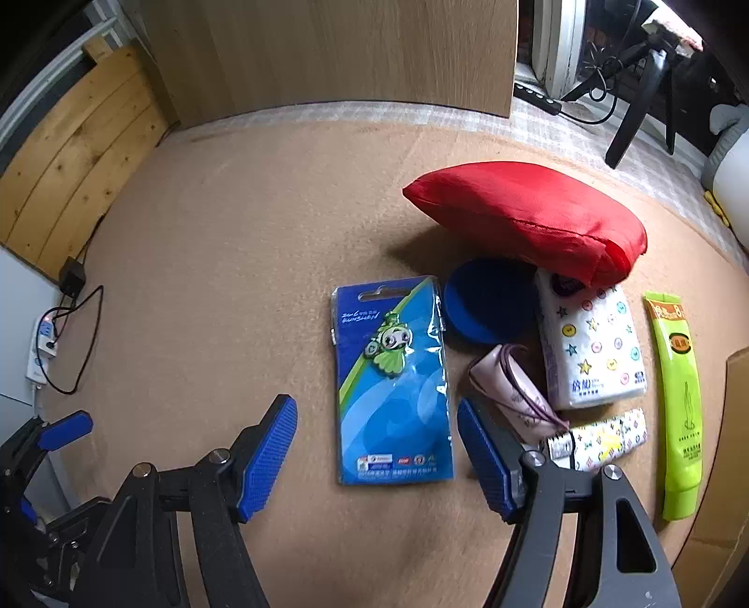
The true width of the blue carded pin pack located at (393, 379) is 56 mm.
From the camera's viewpoint, the closer of the pink pouch located at (515, 393) and the blue carded pin pack located at (393, 379) is the pink pouch.
